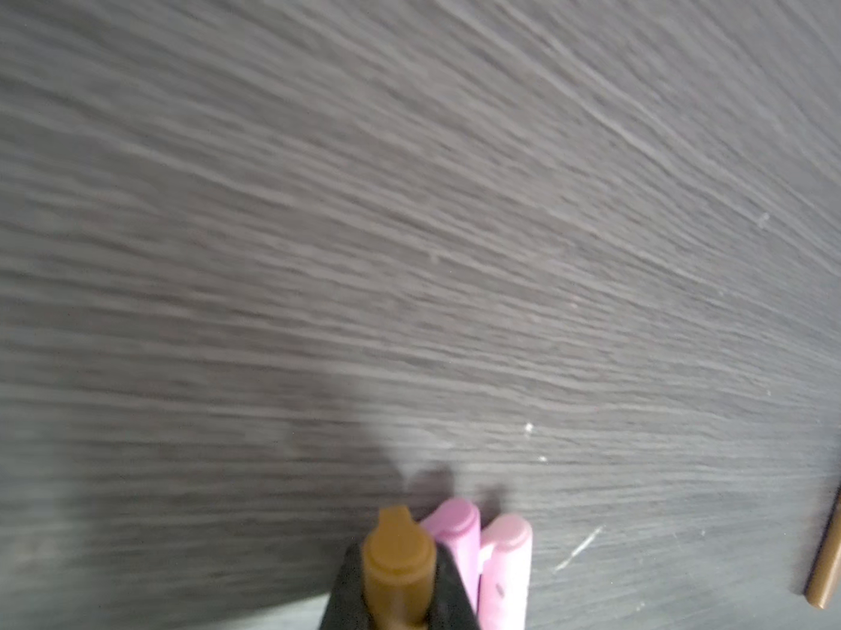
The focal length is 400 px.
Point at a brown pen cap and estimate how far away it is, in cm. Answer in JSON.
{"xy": [397, 547], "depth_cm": 7.5}
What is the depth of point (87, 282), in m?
0.063
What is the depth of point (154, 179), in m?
0.063
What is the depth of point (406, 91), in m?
0.077
